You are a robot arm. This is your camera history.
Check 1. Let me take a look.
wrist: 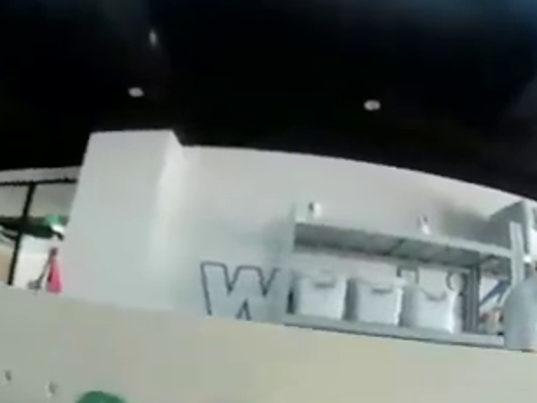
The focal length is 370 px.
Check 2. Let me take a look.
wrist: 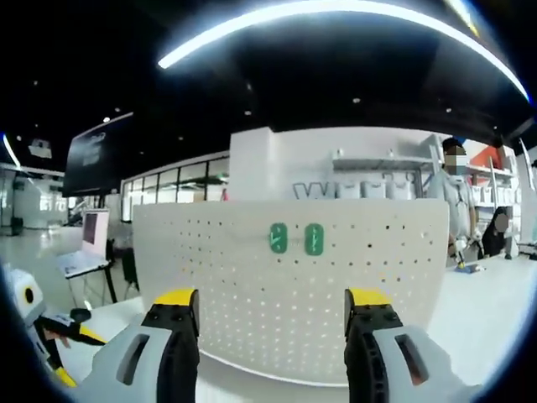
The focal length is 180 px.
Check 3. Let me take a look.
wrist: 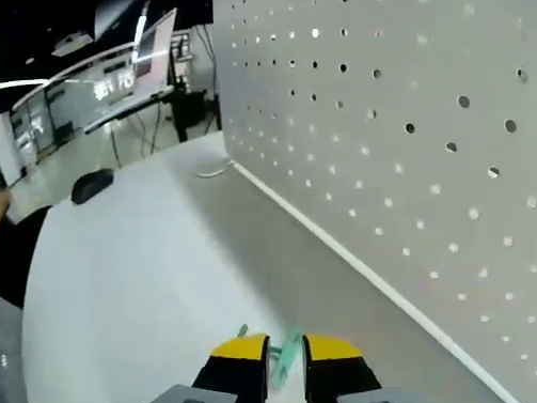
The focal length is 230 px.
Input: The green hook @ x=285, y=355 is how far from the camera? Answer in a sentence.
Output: The green hook @ x=285, y=355 lies at roughly 12 centimeters from the camera.
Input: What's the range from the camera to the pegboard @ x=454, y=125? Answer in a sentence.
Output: The pegboard @ x=454, y=125 lies at roughly 8 centimeters from the camera.
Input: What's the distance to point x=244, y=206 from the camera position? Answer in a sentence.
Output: The distance between the lens and point x=244, y=206 is 26 centimeters.
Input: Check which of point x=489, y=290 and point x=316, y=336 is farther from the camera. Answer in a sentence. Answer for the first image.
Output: Given point x=489, y=290 and point x=316, y=336, the farther one from the lens is point x=489, y=290.
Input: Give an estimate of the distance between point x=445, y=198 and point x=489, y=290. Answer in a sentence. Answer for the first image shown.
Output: The straight-line distance between point x=445, y=198 and point x=489, y=290 is 80 centimeters.
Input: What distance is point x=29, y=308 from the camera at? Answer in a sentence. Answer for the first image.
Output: Along the camera's viewing axis, point x=29, y=308 is 13 centimeters out.
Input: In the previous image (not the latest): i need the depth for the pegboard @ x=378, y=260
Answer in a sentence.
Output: Seen from the camera, the pegboard @ x=378, y=260 lies at a depth of 21 centimeters.
